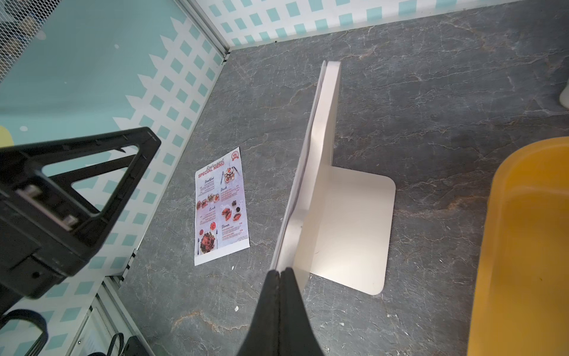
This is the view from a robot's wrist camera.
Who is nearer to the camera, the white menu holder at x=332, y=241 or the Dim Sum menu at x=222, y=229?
I'd say the white menu holder.
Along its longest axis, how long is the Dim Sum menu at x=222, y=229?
206 mm end to end.
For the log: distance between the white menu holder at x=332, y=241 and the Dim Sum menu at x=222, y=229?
225 mm
